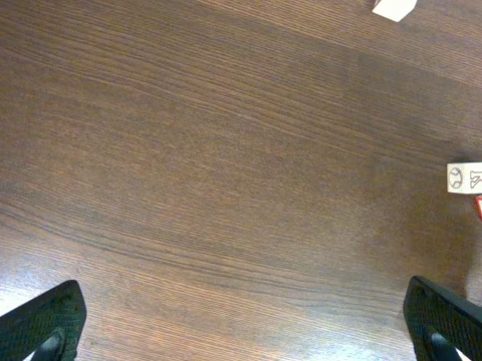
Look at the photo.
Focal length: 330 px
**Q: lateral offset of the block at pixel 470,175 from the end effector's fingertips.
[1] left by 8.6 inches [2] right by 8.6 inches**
2

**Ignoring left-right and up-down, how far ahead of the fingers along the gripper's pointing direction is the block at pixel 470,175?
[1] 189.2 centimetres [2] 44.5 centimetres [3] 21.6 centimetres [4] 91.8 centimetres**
3

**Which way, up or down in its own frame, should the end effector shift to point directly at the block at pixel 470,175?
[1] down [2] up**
1

